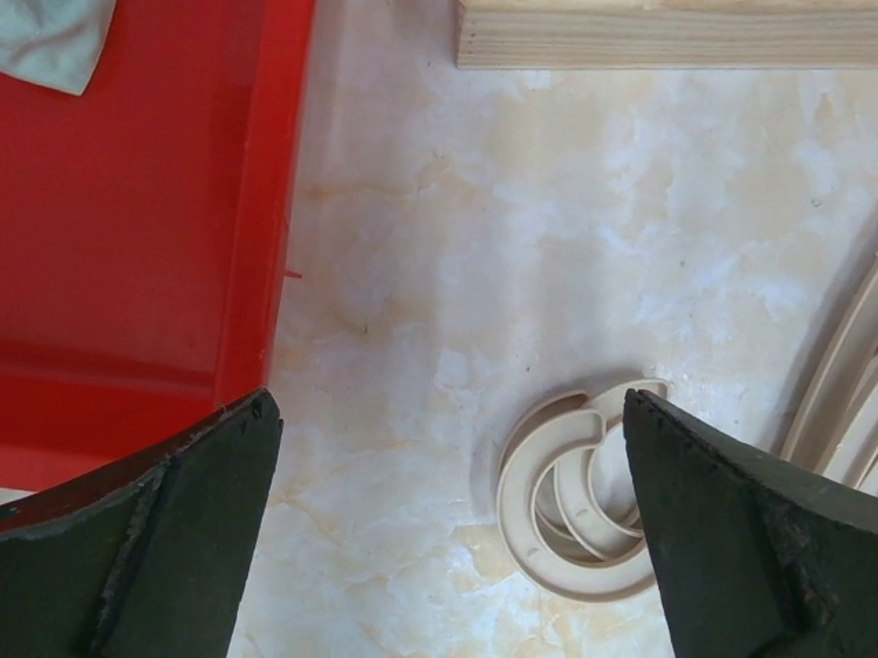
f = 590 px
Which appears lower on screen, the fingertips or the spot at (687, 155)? the fingertips
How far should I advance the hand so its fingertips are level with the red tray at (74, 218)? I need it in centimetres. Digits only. 11.1
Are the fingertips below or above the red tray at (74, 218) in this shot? below
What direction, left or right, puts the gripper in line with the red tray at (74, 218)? left
